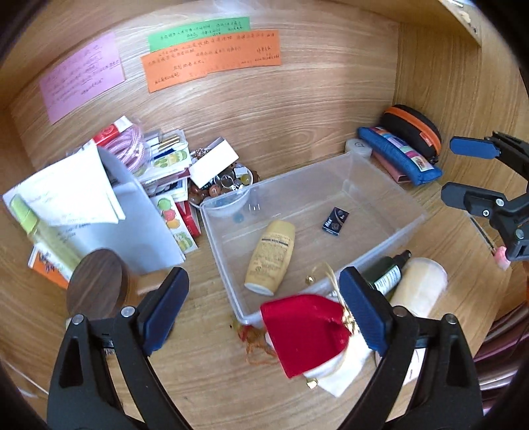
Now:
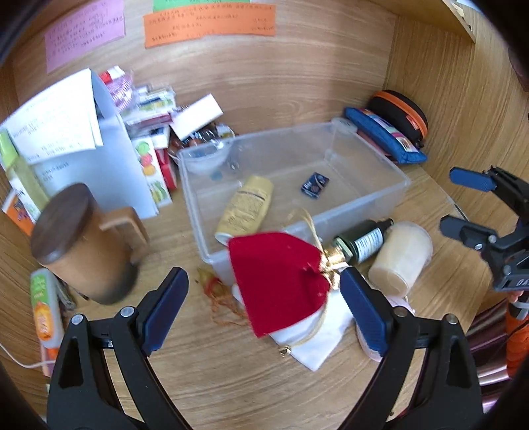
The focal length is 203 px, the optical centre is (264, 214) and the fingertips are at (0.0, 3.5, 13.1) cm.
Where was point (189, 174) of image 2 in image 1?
[212, 219]
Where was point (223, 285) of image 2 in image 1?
[256, 329]
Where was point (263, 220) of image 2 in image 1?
[287, 266]
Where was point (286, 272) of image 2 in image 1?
[312, 326]
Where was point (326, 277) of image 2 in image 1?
[348, 327]
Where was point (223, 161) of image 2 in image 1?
[244, 204]
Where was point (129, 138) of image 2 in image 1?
[148, 197]
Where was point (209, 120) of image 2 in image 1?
[226, 167]
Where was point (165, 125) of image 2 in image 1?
[182, 179]
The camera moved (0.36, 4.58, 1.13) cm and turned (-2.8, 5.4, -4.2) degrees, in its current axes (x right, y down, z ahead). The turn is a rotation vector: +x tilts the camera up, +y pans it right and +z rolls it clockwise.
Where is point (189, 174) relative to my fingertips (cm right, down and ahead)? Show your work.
Same point in image 1: (212, 219)
Lens distortion: too large to triangulate
Depth by eye ≈ 27.0 cm
Right of the camera ≈ -10.5 cm
Down from the camera ≈ -5.7 cm
Offset = (right, down, depth) − fingertips = (-10.5, -5.7, 27.0) − (0.0, 3.5, 13.1) = (-10.5, -9.2, 13.9) cm
Between the fingers? no
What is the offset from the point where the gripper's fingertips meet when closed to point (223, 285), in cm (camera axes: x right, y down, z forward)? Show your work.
Same point in image 1: (256, 329)
Lens distortion: too large to triangulate
Depth by eye ≈ 19.0 cm
Right of the camera ≈ -4.0 cm
Down from the camera ≈ 7.0 cm
Offset = (right, down, depth) − fingertips = (-4.0, 7.0, 19.0) − (0.0, 3.5, 13.1) = (-4.0, 3.5, 5.9) cm
Between the fingers? no
